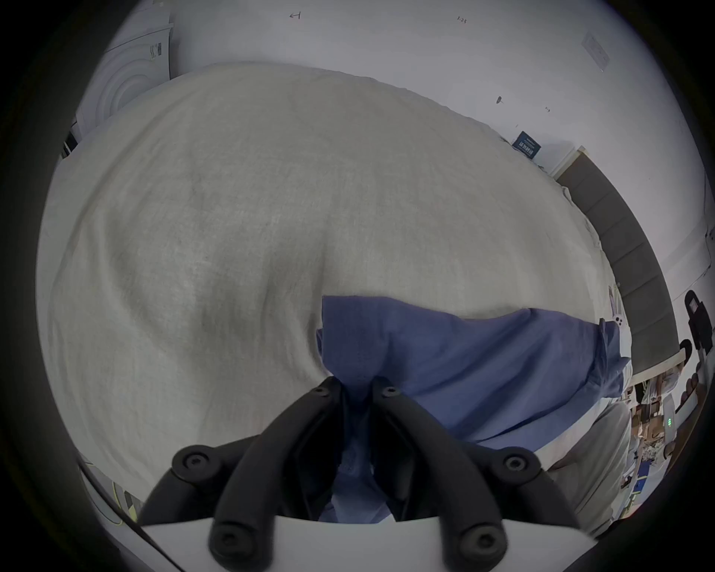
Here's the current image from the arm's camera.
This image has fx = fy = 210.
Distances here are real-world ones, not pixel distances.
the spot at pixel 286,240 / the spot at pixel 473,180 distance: 303 millimeters
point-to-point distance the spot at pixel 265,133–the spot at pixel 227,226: 150 millimeters
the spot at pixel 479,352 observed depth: 143 millimeters
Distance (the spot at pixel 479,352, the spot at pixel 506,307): 76 millimeters
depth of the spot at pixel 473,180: 277 millimeters
